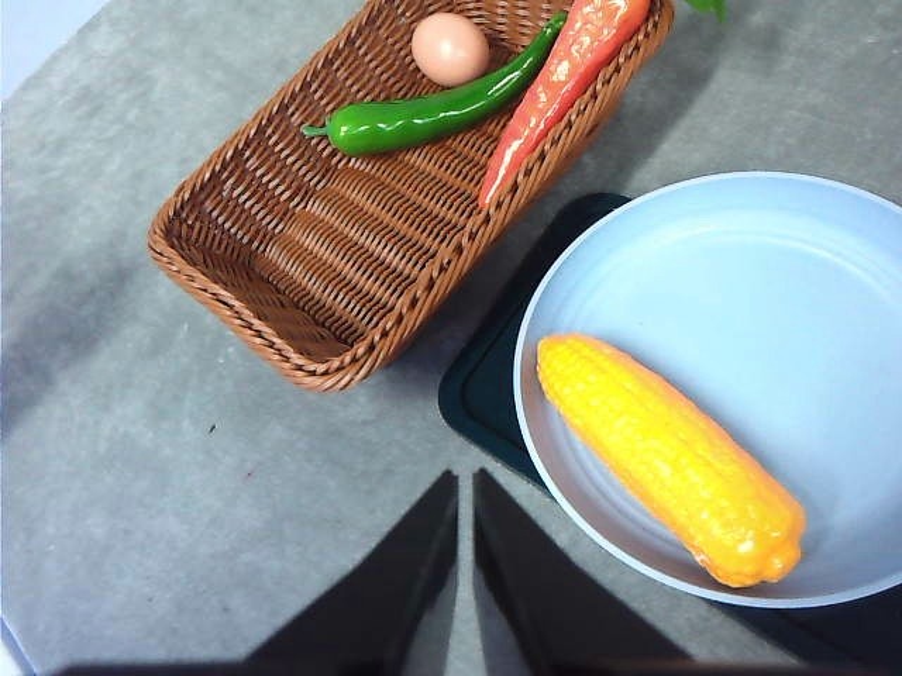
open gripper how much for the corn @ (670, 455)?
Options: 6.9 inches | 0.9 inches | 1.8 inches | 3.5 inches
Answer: 1.8 inches
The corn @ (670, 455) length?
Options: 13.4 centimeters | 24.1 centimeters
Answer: 13.4 centimeters
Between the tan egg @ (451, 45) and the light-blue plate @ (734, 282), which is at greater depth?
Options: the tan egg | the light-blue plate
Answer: the tan egg
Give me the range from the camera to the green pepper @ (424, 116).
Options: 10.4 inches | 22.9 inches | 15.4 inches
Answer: 15.4 inches
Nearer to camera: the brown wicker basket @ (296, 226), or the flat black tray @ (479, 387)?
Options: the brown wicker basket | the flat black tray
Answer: the flat black tray
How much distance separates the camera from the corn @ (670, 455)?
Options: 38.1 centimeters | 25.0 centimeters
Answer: 25.0 centimeters
